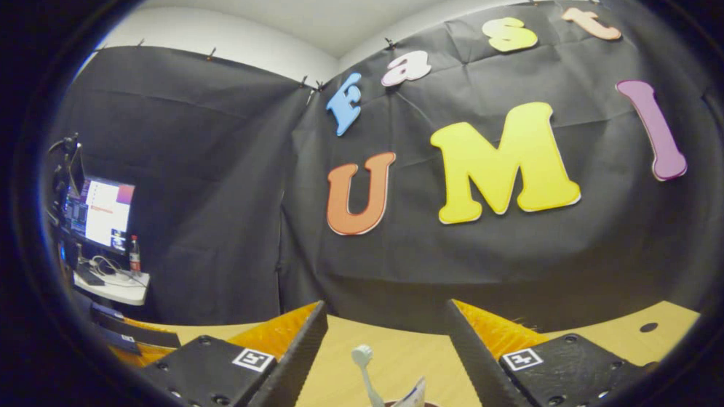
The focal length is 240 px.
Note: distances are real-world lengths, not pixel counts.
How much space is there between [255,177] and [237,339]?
3.913 ft

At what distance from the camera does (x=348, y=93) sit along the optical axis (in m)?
1.164

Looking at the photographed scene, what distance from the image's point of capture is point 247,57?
1438 mm

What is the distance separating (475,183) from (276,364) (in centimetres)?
61.0

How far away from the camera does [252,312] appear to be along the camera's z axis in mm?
930

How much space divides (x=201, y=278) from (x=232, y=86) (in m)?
1.202

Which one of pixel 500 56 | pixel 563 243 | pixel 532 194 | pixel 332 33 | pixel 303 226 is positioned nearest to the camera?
pixel 563 243

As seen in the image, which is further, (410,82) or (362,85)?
(362,85)

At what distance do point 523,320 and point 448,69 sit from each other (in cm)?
96.6

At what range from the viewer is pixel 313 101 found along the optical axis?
4.652 feet

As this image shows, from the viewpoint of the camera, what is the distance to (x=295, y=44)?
72.63 inches

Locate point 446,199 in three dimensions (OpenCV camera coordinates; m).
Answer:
(0.232, -0.012, 0.614)

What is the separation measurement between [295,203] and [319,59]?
6.673 ft

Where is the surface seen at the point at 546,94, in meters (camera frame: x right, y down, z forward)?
(0.514, -0.357, 0.435)

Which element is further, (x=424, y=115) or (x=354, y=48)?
(x=354, y=48)

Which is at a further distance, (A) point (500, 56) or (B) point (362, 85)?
(B) point (362, 85)

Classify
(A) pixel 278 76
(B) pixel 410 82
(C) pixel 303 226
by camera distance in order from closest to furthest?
(B) pixel 410 82 → (C) pixel 303 226 → (A) pixel 278 76

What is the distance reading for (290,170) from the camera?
4.137ft

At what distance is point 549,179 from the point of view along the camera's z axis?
1.358 ft

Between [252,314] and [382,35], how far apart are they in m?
2.848

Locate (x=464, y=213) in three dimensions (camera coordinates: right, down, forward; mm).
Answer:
(264, 30, 563)

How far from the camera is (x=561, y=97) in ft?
1.309

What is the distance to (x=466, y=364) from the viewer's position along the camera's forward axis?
8.7 centimetres
